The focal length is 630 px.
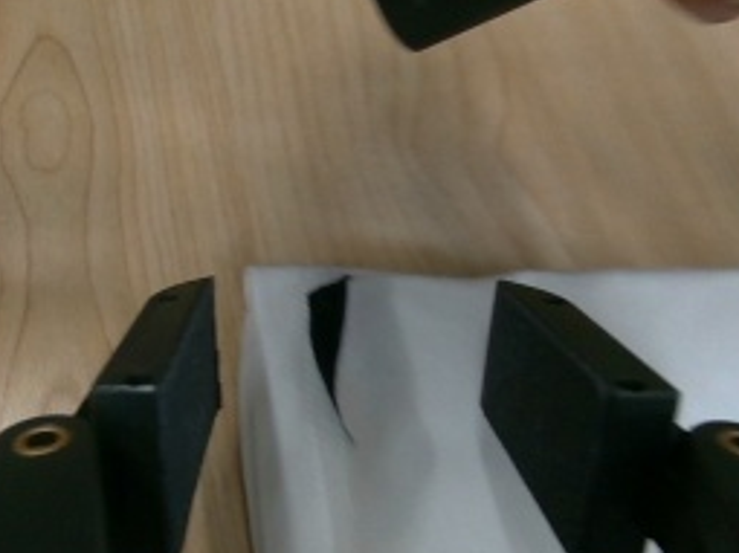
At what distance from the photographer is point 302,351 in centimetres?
13.9

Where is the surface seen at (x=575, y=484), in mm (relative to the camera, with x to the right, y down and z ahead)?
(24, 25, 77)

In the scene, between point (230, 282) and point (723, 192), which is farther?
point (723, 192)

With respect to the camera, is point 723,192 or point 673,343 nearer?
point 673,343

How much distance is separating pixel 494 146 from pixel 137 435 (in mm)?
143

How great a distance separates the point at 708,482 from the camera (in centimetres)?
6.4

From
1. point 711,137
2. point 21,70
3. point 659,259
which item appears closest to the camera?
point 21,70

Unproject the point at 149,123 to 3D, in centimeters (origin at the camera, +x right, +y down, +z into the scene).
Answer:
(-5.7, -4.0, 15.7)

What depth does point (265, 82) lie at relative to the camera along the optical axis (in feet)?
0.570

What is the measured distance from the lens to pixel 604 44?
221 mm

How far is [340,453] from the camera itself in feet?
0.431

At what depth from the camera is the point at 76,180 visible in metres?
0.144

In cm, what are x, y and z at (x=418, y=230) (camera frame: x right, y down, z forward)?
(1.2, -1.2, 16.4)

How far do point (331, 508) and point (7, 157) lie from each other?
4.34 inches

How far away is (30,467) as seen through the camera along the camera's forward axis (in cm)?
5.8

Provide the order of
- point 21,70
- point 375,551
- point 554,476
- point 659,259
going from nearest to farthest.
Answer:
point 554,476, point 375,551, point 21,70, point 659,259

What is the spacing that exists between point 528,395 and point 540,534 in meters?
0.042

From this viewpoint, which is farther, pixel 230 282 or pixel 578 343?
pixel 230 282

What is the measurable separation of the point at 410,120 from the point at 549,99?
0.048 meters

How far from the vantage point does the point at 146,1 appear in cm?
17.6

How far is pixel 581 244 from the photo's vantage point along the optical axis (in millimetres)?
176

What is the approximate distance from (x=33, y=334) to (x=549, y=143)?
0.486 feet

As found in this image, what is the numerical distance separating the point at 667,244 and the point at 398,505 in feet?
0.369
